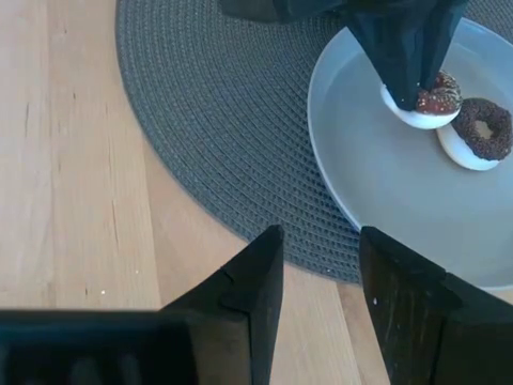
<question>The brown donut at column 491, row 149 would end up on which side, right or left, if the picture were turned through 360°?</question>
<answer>right</answer>
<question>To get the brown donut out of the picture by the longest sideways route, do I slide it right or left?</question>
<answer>left</answer>
